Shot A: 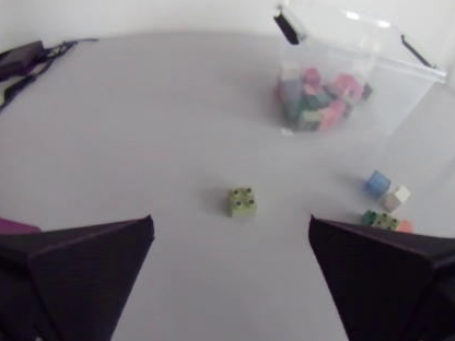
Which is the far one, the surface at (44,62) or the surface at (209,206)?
the surface at (44,62)

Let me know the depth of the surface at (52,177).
0.325 m

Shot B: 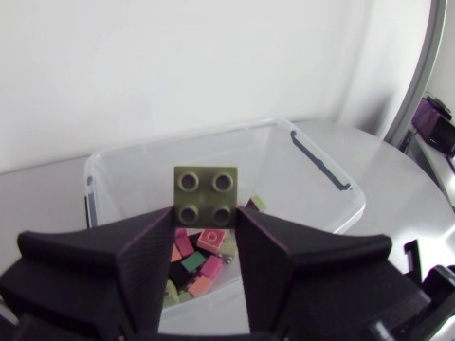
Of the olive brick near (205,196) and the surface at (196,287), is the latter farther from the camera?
yep

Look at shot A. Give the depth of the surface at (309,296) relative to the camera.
0.253 m

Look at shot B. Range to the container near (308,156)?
0.294 m

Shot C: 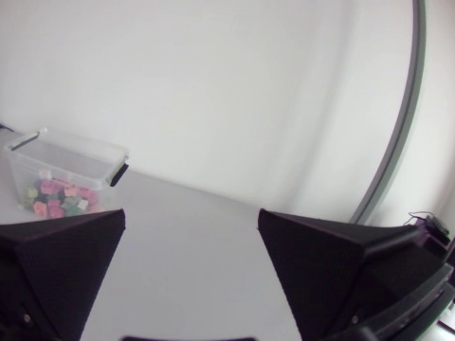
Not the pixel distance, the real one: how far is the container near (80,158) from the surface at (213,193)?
0.478 m

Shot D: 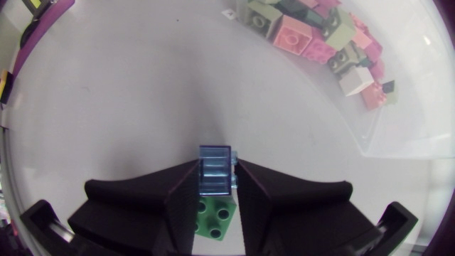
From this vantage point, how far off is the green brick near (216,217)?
0.094 m

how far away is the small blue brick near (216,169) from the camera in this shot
0.098 m

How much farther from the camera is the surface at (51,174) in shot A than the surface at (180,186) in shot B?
0.230 m

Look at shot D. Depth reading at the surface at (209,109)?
0.134 m

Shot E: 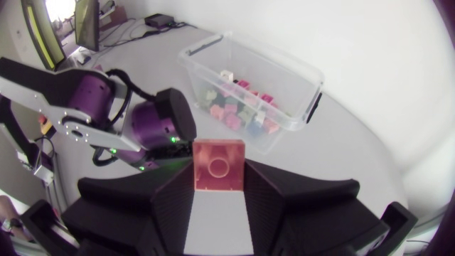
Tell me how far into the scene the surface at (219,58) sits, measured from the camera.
0.424 m

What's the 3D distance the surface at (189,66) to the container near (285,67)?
0.222 m

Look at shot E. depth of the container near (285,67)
0.352 m

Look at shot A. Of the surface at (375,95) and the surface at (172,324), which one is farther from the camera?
the surface at (375,95)

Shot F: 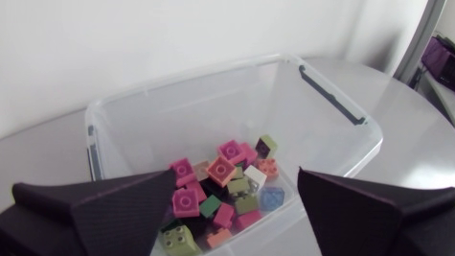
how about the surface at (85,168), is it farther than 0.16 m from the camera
yep

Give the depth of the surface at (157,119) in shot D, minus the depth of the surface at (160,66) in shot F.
-0.340 m

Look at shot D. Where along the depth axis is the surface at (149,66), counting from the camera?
0.142 m

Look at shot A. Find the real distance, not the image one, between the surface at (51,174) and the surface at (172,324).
0.291 m

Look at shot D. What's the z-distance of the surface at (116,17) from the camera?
0.161 m

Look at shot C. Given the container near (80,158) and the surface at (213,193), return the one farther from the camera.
the surface at (213,193)

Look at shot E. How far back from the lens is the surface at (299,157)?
0.369 m

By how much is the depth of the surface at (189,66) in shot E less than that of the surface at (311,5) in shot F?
0.222 m

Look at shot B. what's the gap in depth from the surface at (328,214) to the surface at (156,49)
0.090 m

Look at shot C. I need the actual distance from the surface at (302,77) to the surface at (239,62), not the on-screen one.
0.220 m

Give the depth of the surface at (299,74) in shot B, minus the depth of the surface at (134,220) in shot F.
0.503 m

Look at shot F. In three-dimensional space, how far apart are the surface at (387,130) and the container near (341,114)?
0.350 m

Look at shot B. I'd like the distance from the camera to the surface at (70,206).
0.335 m

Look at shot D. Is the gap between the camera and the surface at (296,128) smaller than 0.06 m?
nope

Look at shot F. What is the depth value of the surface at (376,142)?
0.193 m

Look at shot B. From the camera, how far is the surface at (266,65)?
0.504 m

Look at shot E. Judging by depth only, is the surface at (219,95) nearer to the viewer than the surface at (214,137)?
yep

